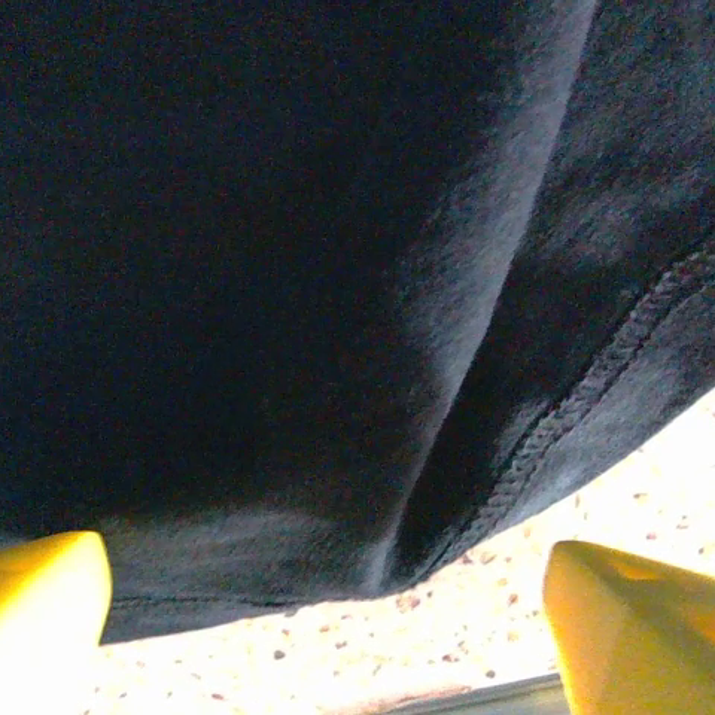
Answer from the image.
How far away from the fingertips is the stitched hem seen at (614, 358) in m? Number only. 0.060
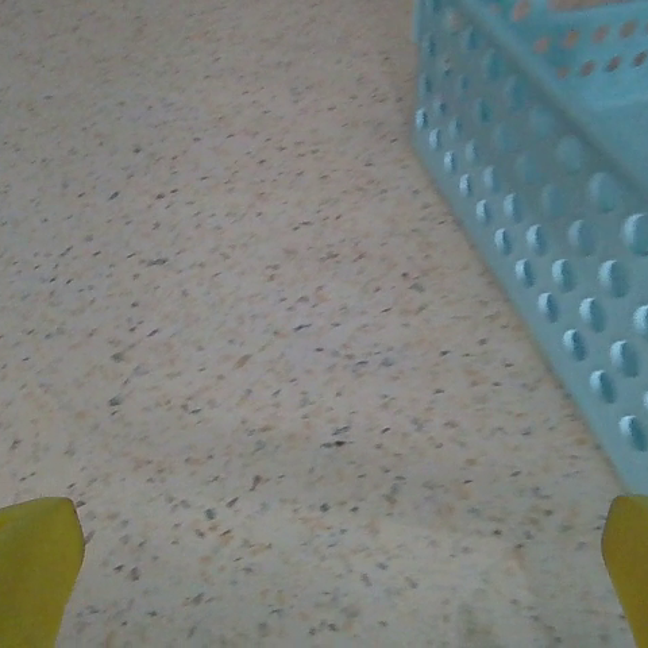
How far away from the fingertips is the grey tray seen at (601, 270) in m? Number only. 0.094
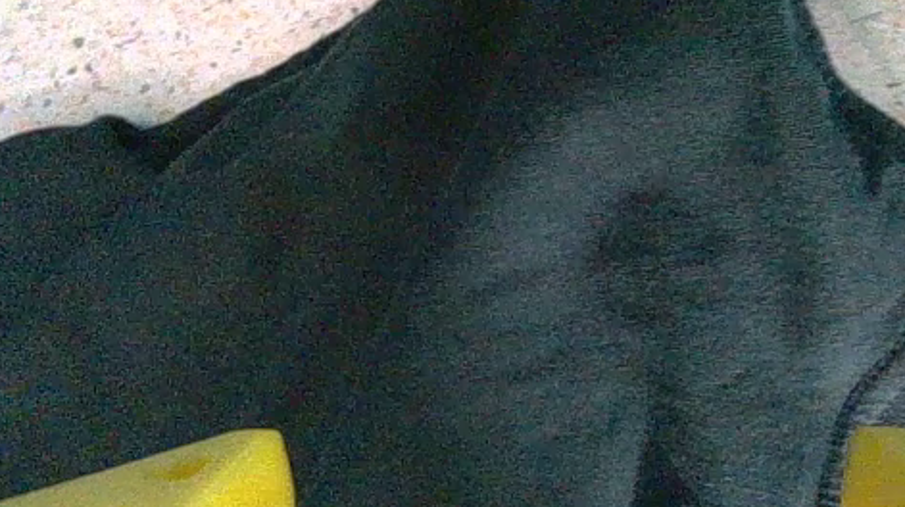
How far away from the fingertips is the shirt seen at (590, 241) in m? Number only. 0.059
